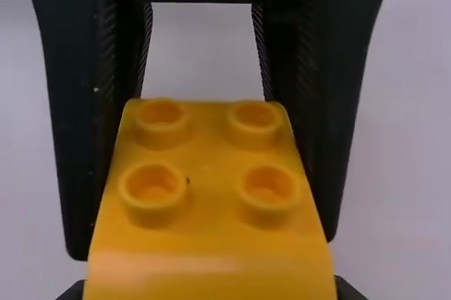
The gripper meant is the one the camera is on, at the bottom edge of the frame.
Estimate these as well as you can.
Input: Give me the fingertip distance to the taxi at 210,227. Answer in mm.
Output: Roughly 50 mm
